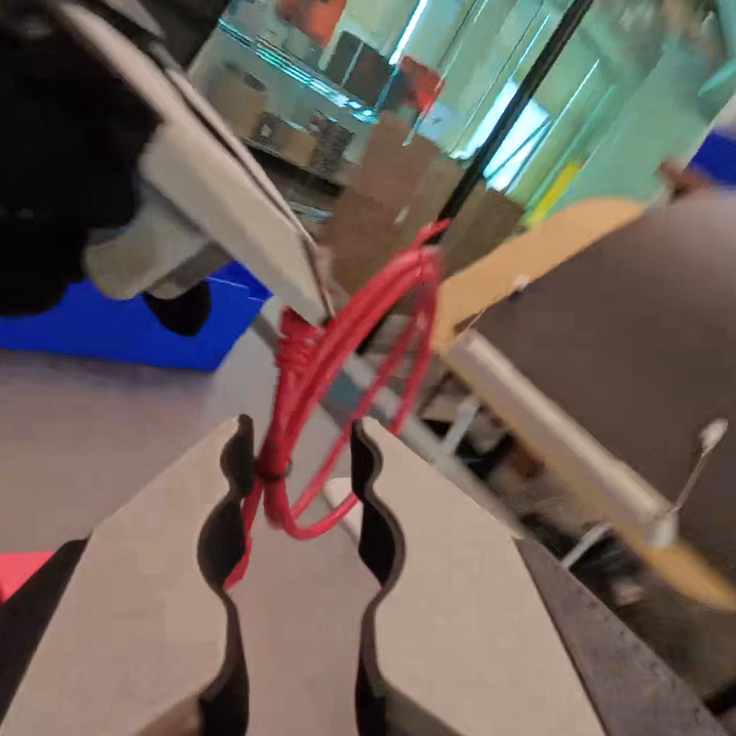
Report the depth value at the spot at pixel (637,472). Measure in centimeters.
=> Estimated at 41.5 centimeters.
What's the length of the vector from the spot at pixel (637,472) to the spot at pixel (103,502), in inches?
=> approx 14.2 inches
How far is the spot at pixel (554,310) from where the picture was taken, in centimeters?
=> The depth is 51.9 centimeters.
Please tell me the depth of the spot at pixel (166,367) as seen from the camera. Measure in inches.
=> Close to 21.6 inches.
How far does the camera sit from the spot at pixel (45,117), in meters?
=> Approximately 0.166 meters.
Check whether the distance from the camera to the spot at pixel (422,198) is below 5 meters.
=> yes
